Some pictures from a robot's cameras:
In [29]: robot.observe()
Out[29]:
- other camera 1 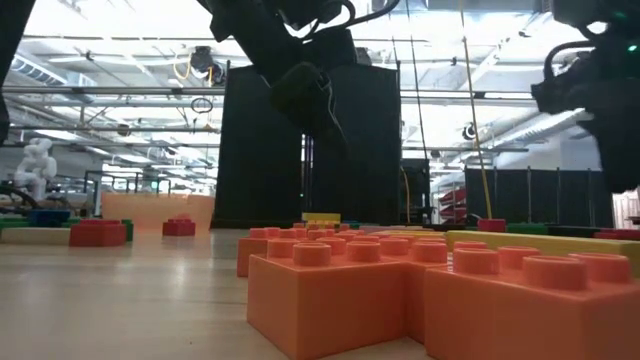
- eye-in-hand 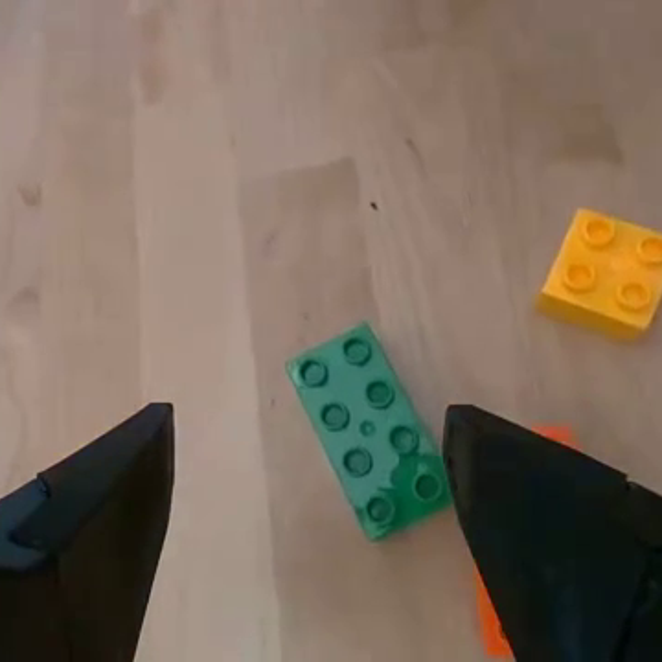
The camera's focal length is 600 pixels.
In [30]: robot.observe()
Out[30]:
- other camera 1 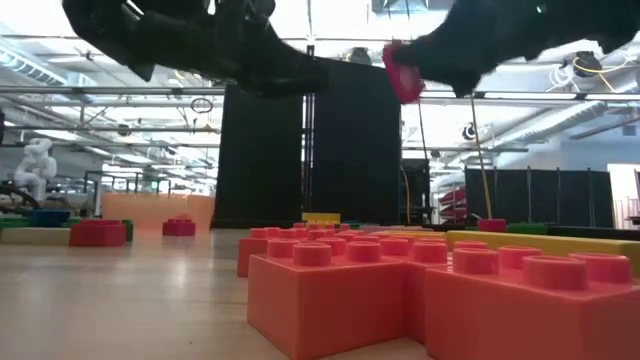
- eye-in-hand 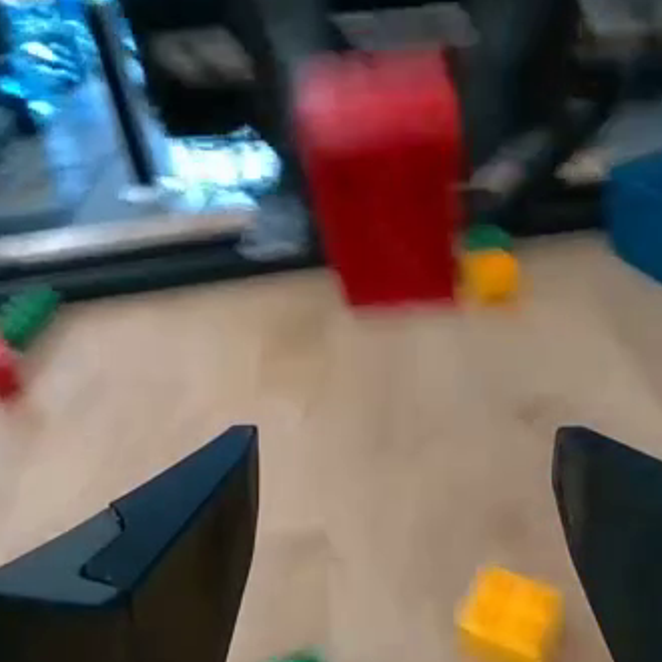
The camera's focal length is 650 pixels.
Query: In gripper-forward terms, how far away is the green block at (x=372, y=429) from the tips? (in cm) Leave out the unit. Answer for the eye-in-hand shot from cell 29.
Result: 7.2
